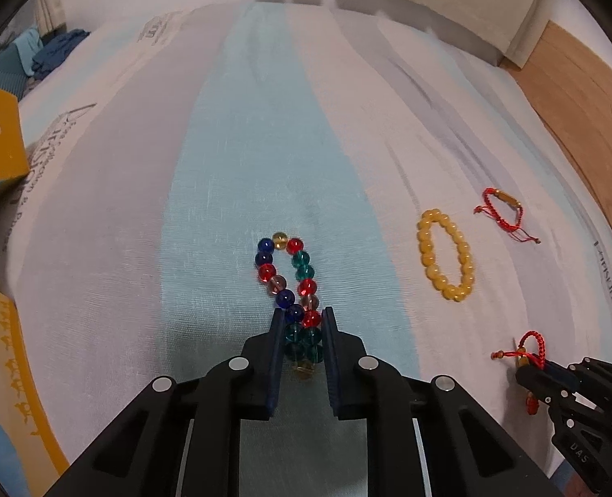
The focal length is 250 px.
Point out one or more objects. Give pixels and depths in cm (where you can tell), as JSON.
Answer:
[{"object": "striped bedsheet", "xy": [142, 235], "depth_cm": 14.0}, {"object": "multicoloured glass-bead bracelet", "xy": [288, 275]}]

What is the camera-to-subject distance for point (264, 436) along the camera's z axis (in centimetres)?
10.0

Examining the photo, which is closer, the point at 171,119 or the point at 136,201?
the point at 136,201

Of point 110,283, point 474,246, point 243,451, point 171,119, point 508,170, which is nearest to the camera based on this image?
point 243,451

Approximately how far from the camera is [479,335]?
5.70 inches

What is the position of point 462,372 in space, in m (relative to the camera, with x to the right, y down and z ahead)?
(0.107, 0.083, 0.130)

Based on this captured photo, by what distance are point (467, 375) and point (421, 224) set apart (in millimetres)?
119

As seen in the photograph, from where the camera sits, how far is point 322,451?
0.10 meters

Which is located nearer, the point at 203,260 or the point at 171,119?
the point at 203,260

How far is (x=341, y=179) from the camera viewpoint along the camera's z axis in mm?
193

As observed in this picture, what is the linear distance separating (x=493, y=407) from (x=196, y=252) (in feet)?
0.78

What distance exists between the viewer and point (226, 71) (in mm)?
281

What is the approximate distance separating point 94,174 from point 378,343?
10.42 inches

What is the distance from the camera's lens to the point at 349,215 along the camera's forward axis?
0.17 metres

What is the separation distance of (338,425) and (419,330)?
0.08 meters

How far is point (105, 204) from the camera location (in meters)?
0.15

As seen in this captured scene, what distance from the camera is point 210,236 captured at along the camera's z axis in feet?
0.49

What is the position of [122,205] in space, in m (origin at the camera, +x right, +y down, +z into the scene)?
(-0.137, -0.034, 0.149)
